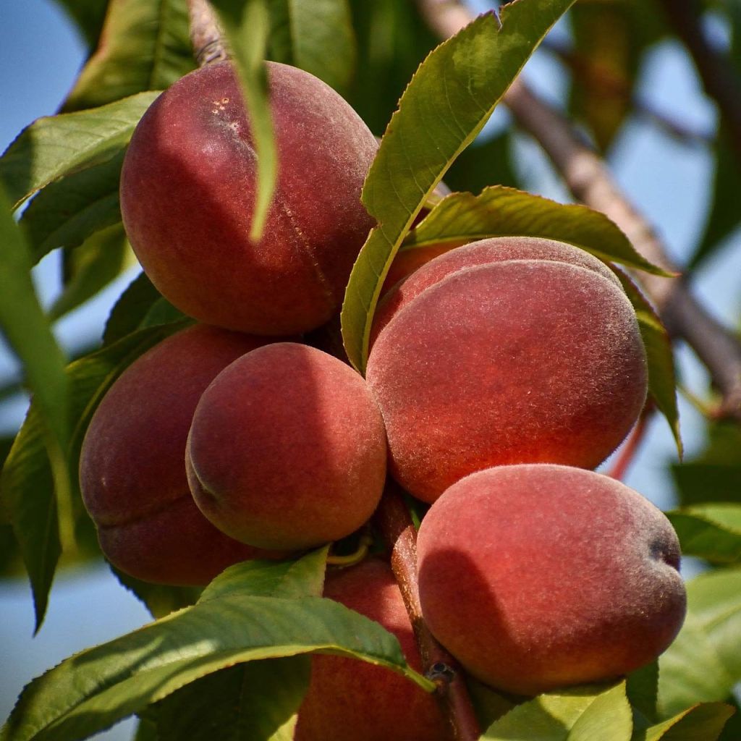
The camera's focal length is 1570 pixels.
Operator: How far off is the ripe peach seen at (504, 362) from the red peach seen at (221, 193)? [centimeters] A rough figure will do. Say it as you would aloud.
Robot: eight centimetres
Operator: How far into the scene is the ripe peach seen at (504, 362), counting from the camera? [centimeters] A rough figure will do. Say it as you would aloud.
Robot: thirty-five centimetres
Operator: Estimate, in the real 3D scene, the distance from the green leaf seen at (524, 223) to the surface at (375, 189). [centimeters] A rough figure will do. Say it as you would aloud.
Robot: five centimetres
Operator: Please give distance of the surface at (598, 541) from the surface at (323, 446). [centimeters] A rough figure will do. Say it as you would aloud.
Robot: seven centimetres
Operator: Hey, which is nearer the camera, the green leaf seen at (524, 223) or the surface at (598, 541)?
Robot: the surface at (598, 541)
